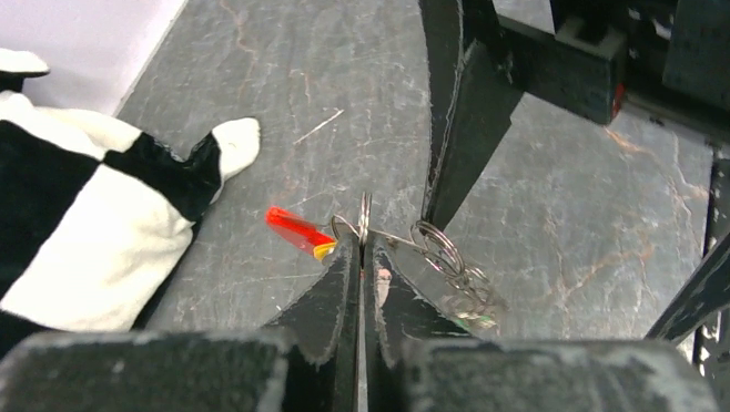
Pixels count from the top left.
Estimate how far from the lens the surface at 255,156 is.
561 mm
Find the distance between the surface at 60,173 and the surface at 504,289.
404 mm
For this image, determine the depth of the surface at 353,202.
501 mm
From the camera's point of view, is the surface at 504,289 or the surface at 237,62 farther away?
The surface at 237,62
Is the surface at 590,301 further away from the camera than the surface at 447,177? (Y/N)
Y
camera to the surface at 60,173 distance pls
422 mm
